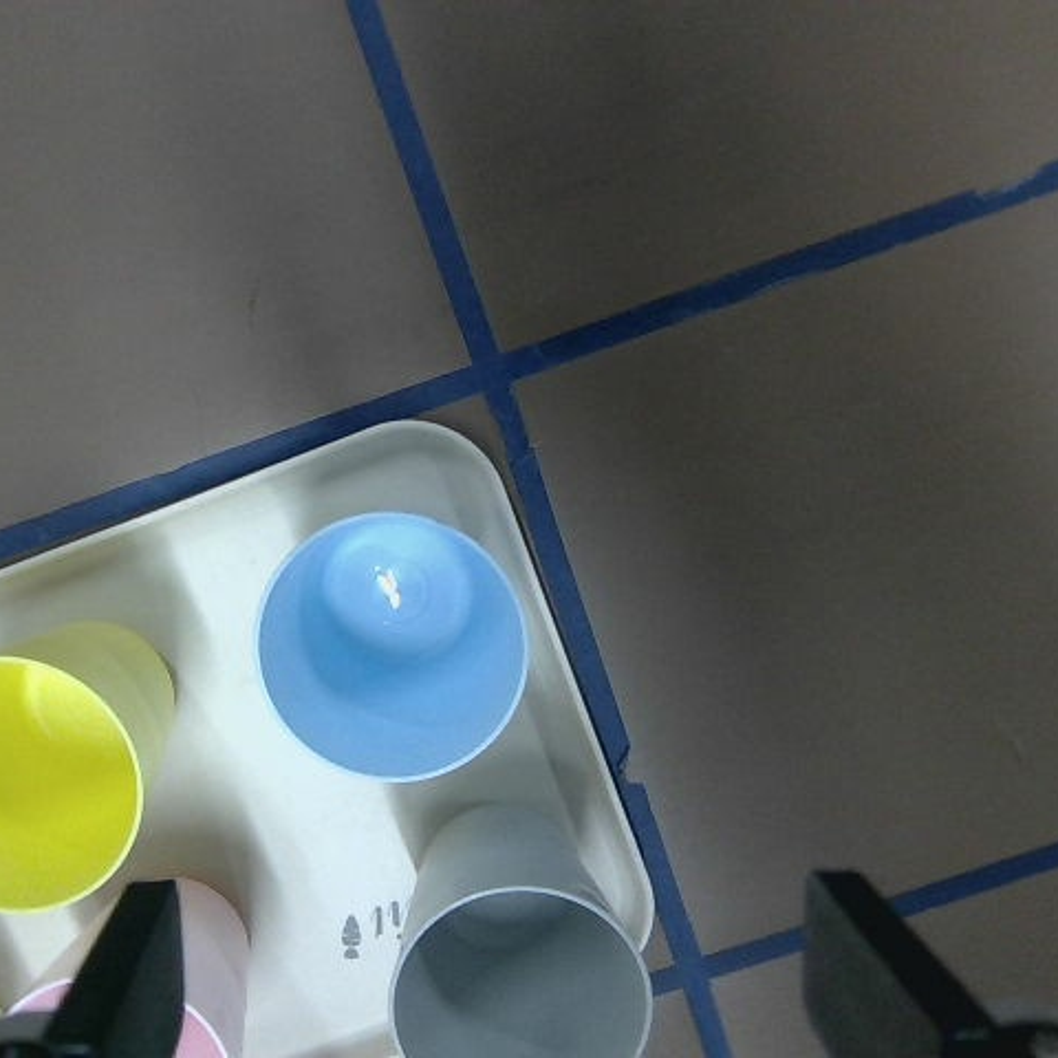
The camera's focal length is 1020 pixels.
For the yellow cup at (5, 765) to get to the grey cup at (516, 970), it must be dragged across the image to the right.
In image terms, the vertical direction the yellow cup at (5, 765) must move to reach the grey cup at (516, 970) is down.
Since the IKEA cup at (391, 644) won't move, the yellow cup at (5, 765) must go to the right in the image to meet it.
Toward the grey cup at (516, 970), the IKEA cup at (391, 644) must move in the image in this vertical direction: down.
